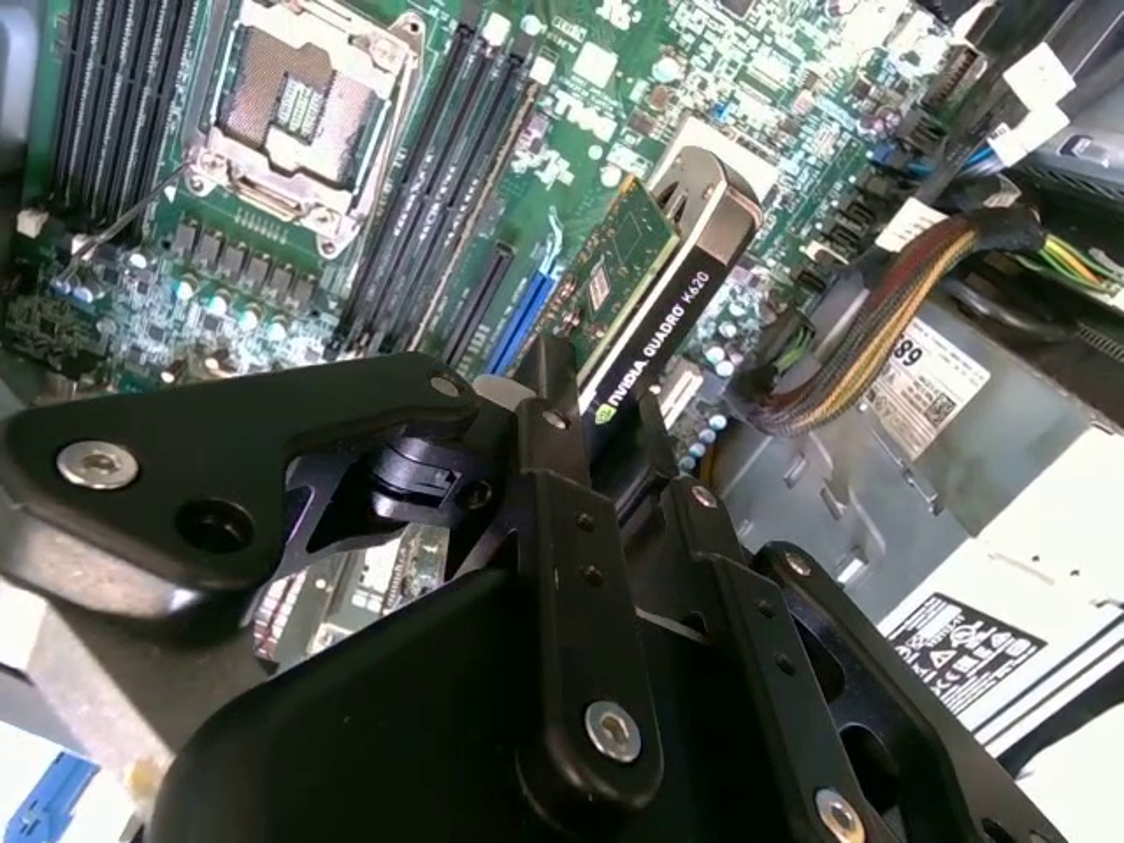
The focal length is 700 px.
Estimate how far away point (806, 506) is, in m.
0.276
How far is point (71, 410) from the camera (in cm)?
6.8
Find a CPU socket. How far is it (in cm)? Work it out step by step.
Pixel: (318, 83)
Opposite edges: (215, 80), (397, 145)
Span in pixels = √((397 - 215)² + (145 - 80)²) = 193 px
True span ≈ 7.2 cm
Depth = focal length · true span / span in pixels = 700 · 7.2 / 193 = 26.1 cm
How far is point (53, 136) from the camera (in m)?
0.273
